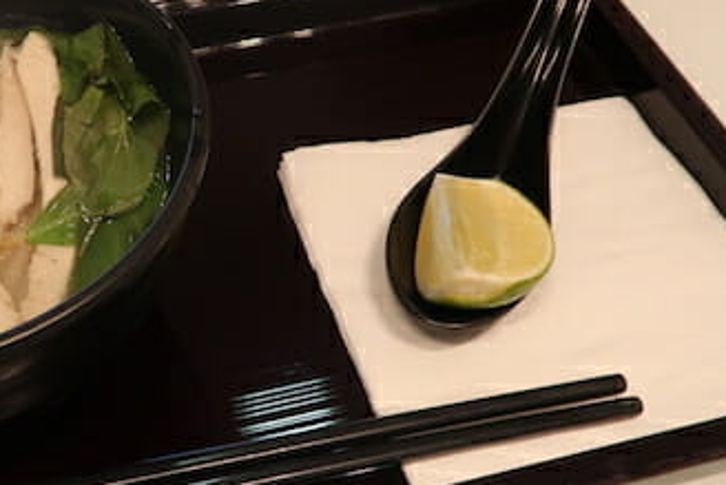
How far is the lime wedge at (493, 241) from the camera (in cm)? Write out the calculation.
Edge pixels: (415, 241), (555, 241)
Actual size ≈ 3.7 cm
Size in pixels = 555 - 415 = 140 px
Focal length ≈ 1250 px
Distance = focal length · actual size / size in pixels = 1250 · 3.7 / 140 = 33.0 cm
